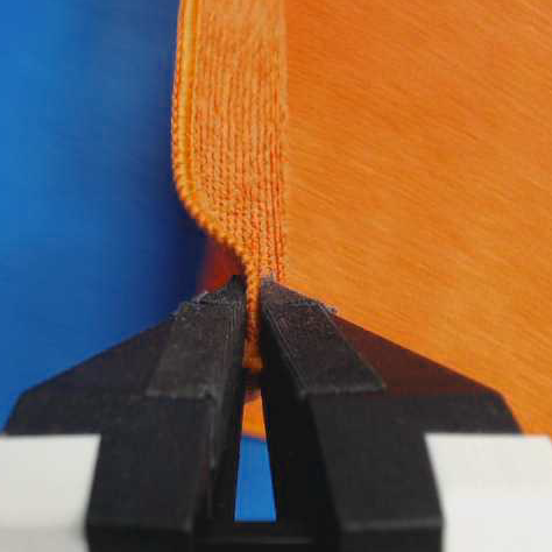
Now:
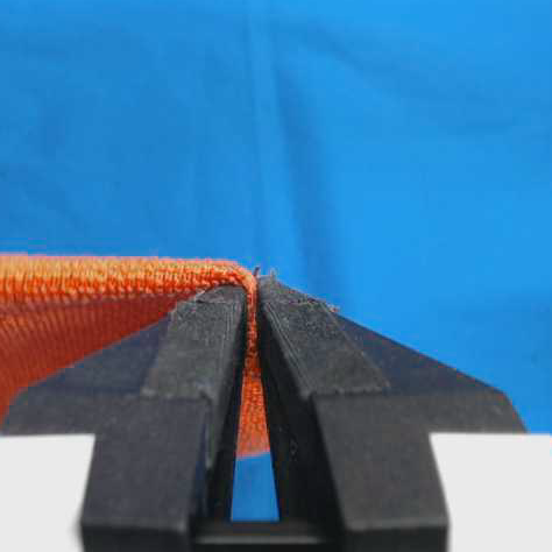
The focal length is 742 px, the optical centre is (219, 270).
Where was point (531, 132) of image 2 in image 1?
out of view
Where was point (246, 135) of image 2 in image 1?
out of view
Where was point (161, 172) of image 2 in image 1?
out of view
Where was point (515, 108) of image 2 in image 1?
out of view
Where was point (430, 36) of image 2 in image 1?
out of view
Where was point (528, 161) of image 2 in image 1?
out of view
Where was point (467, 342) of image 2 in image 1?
out of view
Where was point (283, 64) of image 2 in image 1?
out of view
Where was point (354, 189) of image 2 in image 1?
out of view
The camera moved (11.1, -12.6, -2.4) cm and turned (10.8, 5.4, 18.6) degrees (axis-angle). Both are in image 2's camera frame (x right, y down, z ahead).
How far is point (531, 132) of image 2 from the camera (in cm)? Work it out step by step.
In image 1: out of view, so can't triangulate
Depth ≈ 35.6 cm
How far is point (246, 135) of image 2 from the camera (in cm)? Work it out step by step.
In image 1: out of view, so can't triangulate
Depth ≈ 34.8 cm
